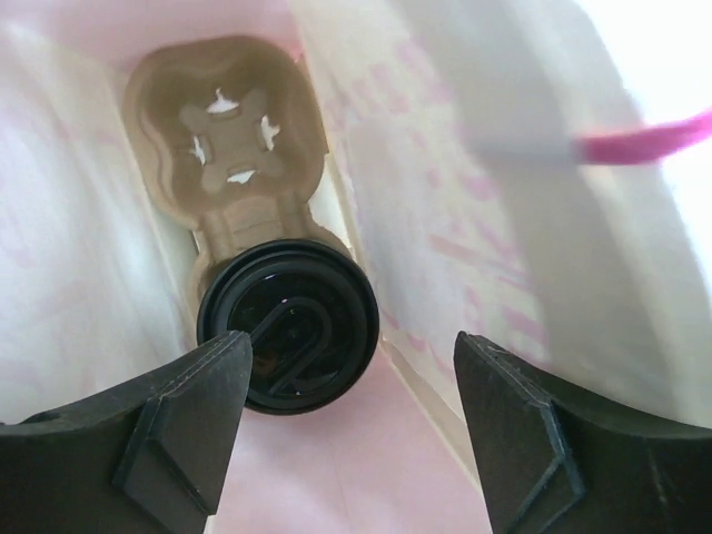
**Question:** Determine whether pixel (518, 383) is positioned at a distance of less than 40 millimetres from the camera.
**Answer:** no

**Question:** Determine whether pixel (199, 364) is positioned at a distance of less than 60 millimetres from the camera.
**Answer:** no

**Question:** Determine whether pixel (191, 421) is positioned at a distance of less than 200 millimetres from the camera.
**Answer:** yes

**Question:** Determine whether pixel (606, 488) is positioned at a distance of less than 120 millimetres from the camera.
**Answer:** yes

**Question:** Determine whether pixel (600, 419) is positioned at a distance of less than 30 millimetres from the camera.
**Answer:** no

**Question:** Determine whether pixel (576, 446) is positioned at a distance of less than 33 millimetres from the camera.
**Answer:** no

